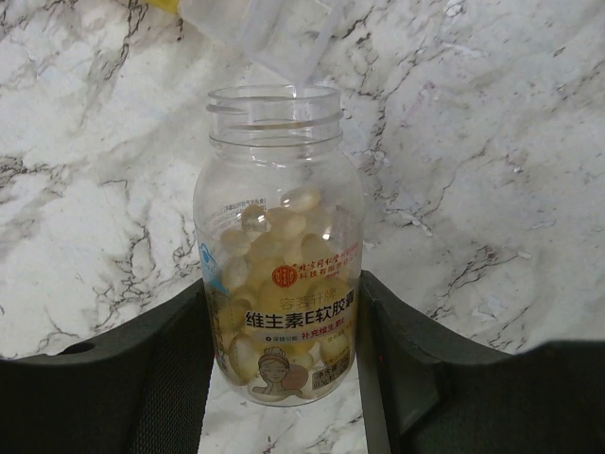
Q1. How far is point 296,254 from where the picture was taken in mm?
A1. 98

Q2. Give me the depth of point 201,58. Use mm.
A2. 173

Q3. How far away does point 533,132 sit from the point where this was shot in mm?
A3. 159

Q4. I need to know which of point 263,143 and point 496,120 is farther from the camera.
A4. point 496,120

Q5. Could you work out the distance between point 263,143 and point 460,238 in mm?
A5. 121

